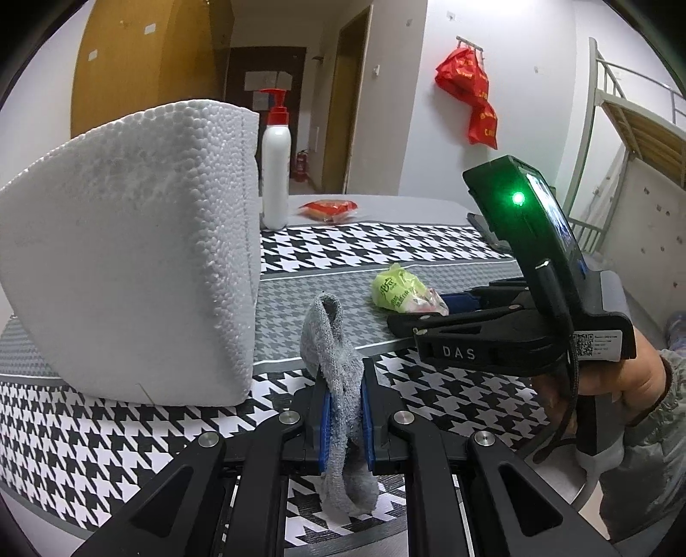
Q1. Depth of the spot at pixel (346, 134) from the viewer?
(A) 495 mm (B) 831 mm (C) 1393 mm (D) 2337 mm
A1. D

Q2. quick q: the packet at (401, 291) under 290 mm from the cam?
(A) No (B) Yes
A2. B

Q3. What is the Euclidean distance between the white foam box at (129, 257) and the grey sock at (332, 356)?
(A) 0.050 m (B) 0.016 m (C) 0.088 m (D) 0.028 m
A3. C

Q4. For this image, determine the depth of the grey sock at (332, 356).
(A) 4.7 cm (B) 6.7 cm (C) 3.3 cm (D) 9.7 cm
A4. D

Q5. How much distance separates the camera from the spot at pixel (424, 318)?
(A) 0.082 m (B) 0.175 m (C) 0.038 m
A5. B

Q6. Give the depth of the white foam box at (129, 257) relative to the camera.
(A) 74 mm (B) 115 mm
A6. A

